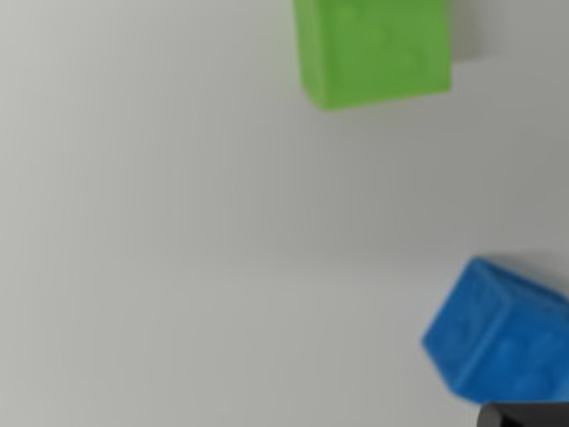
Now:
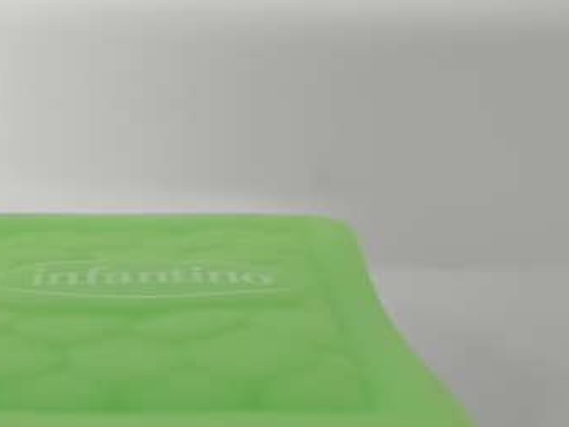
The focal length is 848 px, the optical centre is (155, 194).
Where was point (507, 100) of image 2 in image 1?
out of view
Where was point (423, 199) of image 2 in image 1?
[529, 64]
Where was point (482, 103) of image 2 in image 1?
[558, 9]
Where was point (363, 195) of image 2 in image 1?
[496, 65]
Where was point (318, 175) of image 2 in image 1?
[471, 56]
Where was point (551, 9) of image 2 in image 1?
out of view
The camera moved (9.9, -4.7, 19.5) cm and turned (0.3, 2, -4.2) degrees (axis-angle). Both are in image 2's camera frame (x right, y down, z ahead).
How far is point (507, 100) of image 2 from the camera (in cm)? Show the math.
In image 1: out of view, so can't triangulate
Depth ≈ 20.9 cm
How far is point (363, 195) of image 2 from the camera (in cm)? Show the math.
In image 1: (496, 65)
Lens distortion: small
With the camera's turn undone = (496, 65) rotated by (-0.3, -2, 4.2) degrees = (470, 95)
Shift in x = 470 - 363 = 107 px
Pixels from centre = 470 - 155 = 315 px
Depth = (focal length * move right - pixels from centre * move ahead) / shift = (848 * 9.9 - 315 * 19.5) / 107 = (8395.2 - 6142.5) / 107 = 2252.7 / 107 = 21.1 cm
